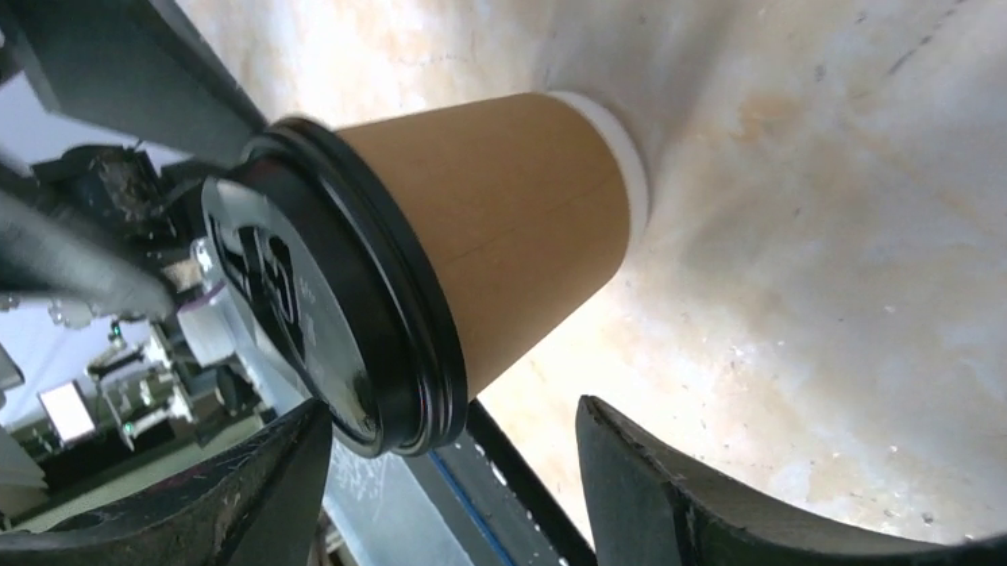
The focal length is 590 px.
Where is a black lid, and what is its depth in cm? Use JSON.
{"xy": [323, 257], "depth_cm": 11.2}
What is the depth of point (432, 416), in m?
0.124
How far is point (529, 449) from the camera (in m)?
0.294
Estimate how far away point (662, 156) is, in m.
0.162
